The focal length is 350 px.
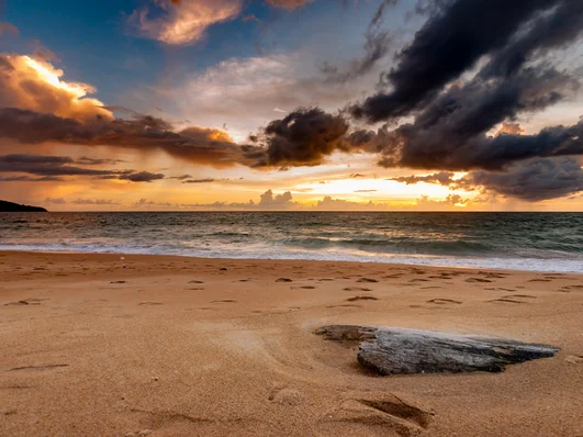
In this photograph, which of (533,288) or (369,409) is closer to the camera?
(369,409)

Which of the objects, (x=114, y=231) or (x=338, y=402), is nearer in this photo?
(x=338, y=402)

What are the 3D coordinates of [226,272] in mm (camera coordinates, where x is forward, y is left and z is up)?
(10852, 1963, -1666)

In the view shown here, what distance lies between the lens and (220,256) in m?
18.2

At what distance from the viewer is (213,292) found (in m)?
6.55

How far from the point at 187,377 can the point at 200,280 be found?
6.23 metres

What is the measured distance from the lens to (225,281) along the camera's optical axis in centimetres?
853

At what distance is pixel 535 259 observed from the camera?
1618 cm

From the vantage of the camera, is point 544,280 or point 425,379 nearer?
point 425,379

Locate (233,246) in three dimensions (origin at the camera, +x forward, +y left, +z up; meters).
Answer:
(23.78, 3.86, -1.89)

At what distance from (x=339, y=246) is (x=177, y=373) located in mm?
20807

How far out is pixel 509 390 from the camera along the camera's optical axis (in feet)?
7.59

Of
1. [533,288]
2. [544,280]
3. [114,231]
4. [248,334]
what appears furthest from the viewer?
[114,231]

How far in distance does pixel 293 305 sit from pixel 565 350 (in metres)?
3.23

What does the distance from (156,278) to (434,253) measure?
50.4 ft

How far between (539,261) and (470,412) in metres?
16.5

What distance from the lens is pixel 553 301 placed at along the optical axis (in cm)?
534

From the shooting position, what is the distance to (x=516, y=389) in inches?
91.7

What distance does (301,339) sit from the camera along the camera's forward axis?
3464 mm

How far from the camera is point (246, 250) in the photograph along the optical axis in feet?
67.6

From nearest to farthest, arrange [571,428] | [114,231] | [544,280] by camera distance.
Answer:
[571,428] → [544,280] → [114,231]

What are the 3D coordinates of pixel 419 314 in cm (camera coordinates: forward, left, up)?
(456, -168, -126)

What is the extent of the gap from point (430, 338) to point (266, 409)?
160 centimetres
